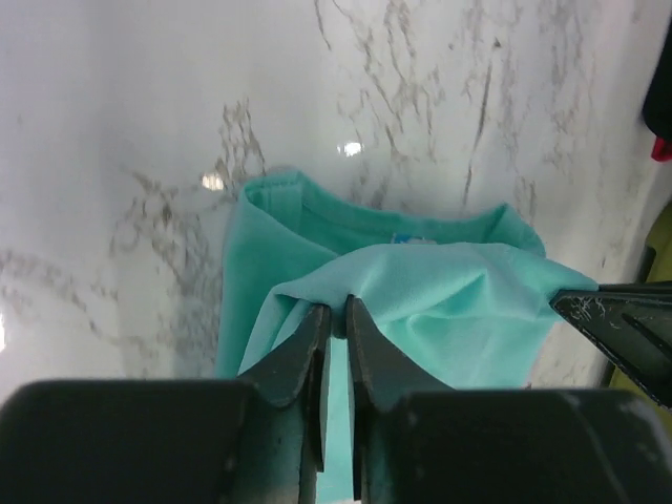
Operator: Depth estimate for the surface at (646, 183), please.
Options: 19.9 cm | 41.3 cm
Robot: 41.3 cm
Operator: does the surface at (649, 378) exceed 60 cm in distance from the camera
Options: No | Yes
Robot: No
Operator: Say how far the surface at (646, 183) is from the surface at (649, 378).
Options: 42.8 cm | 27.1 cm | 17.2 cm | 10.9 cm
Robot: 27.1 cm
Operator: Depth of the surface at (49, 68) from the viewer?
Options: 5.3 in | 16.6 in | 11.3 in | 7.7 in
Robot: 5.3 in
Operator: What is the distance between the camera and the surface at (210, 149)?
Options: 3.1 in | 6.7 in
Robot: 6.7 in
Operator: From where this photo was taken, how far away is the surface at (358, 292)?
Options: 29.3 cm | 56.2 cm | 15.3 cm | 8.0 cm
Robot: 15.3 cm
